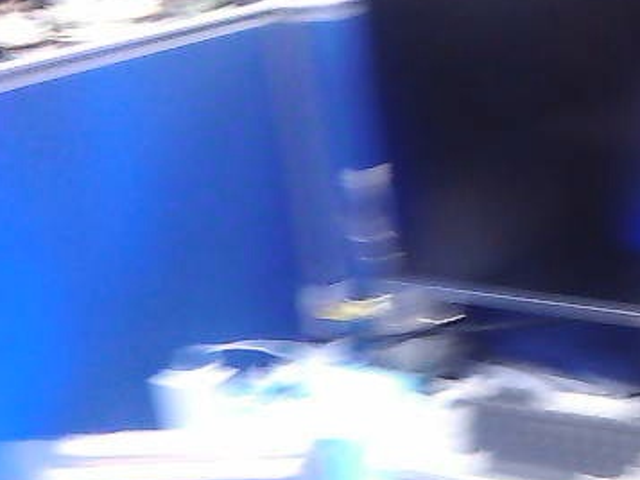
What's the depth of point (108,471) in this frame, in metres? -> 0.545 metres
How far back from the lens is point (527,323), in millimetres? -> 902 millimetres
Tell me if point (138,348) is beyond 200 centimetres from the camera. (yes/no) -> No
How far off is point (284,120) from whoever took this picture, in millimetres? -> 1140 millimetres
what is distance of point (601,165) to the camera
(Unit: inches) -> 28.4 inches
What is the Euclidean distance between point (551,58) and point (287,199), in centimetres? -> 51.0 centimetres
